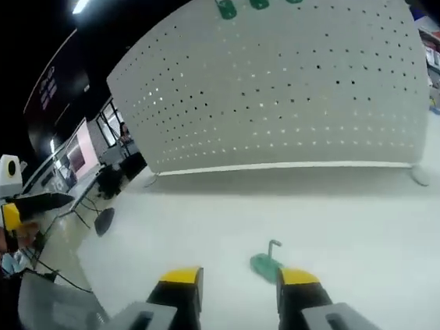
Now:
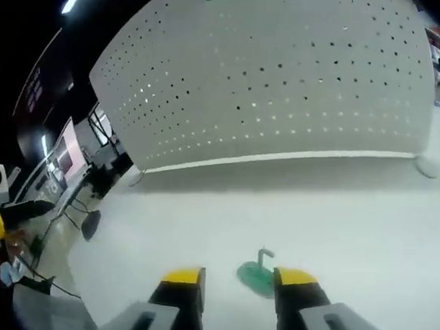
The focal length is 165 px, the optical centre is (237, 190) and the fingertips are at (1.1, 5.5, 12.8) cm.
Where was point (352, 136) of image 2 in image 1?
[351, 148]
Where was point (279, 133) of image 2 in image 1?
[287, 145]
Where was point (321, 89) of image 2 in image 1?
[324, 105]
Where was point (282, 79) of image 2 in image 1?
[290, 97]
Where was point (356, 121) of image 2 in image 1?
[356, 134]
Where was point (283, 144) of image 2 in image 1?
[288, 154]
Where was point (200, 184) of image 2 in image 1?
[212, 187]
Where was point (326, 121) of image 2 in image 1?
[329, 134]
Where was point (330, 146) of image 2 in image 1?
[332, 156]
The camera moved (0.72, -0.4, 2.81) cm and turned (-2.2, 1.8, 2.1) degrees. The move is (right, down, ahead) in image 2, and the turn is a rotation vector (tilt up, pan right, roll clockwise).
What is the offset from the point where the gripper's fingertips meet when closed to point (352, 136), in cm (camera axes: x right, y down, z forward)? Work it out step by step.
Match in image 1: (351, 148)
Lens distortion: too large to triangulate
Depth by eye ≈ 20.0 cm
Right of the camera ≈ 17.7 cm
Down from the camera ≈ -8.3 cm
From the fingertips = (right, down, depth) − fingertips = (17.7, -8.3, 20.0) − (1.1, 5.5, 12.8) = (16.6, -13.8, 7.2) cm
Would the fingertips close on that exact spot? no
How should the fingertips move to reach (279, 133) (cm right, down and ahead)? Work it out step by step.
Match in image 1: (287, 145)
Lens distortion: small
Without the rotation = (287, 145) rotated by (2.2, -1.8, -2.1) degrees = (280, 137)
Disparity in y = 137 − 133 = 4 px, too small to triangulate
Depth by eye ≈ 24.3 cm
Right of the camera ≈ 6.6 cm
Down from the camera ≈ -9.0 cm
From the fingertips = (right, down, depth) − fingertips = (6.6, -9.0, 24.3) − (1.1, 5.5, 12.8) = (5.5, -14.5, 11.5) cm
Would the fingertips close on that exact spot? no
